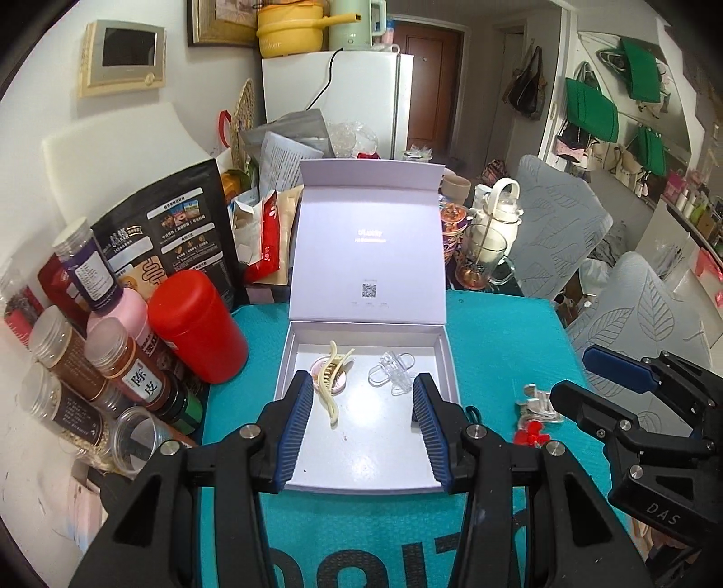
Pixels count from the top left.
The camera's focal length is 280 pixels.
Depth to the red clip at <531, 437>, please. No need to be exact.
Around 29 cm.

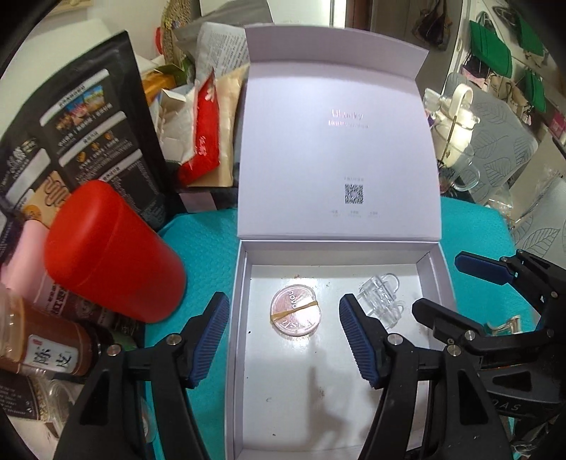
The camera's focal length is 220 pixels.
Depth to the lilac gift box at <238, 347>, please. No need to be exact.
Around 18 cm.

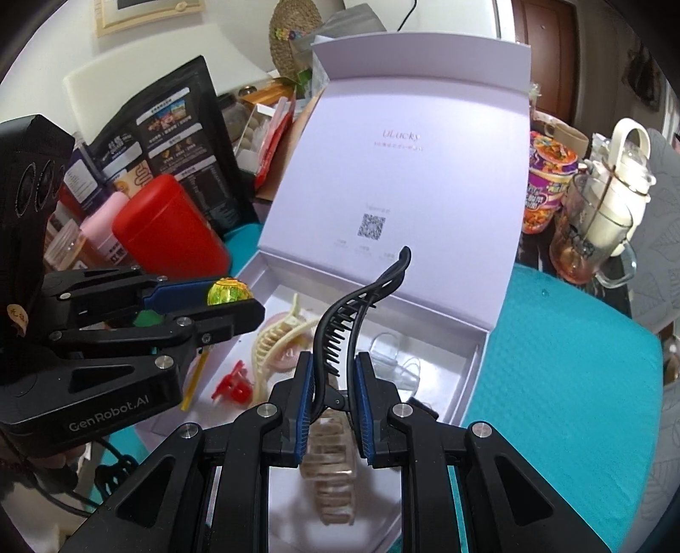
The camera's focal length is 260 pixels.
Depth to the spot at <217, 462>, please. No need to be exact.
Around 6 cm.

